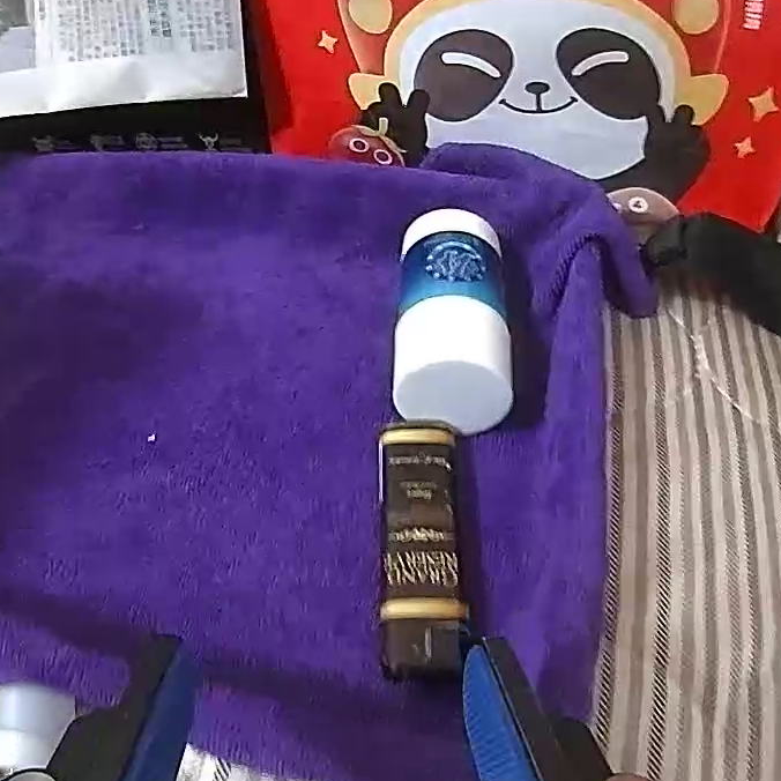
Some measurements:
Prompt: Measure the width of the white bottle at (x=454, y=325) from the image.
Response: 35 millimetres

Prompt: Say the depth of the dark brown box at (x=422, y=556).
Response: 190 millimetres

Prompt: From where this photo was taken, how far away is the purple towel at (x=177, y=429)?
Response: 232 millimetres

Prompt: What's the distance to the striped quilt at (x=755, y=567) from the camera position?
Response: 194 millimetres

